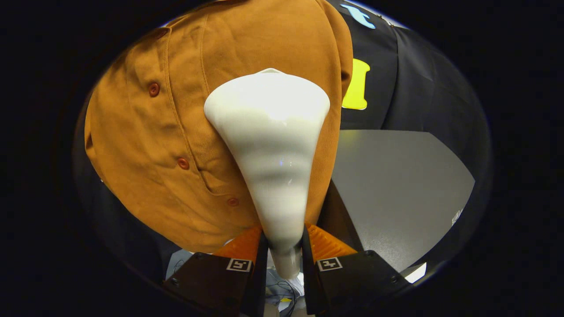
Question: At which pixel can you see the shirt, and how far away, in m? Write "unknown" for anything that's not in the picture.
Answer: [176, 132], 0.107 metres

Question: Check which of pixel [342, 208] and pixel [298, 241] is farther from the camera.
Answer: pixel [342, 208]

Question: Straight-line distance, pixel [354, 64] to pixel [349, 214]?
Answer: 0.732 metres

